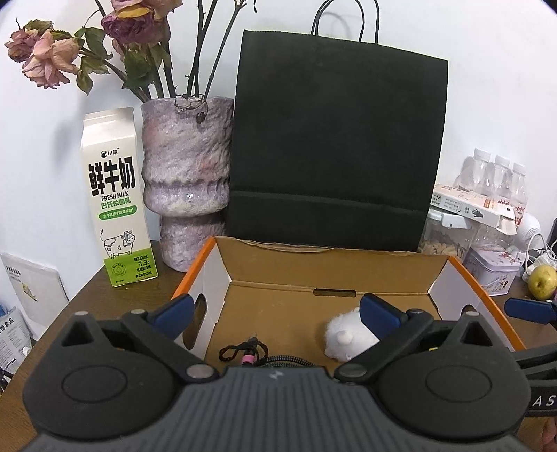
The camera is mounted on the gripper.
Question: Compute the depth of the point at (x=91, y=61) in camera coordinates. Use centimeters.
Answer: 19.3 centimeters

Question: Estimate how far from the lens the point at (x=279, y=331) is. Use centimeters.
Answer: 27.3 centimeters

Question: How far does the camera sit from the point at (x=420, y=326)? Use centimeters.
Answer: 8.0 centimeters

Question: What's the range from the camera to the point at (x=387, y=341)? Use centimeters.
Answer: 7.3 centimeters

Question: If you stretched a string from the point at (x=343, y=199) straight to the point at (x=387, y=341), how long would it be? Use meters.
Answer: 0.246 meters

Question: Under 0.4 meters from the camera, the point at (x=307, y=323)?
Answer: yes

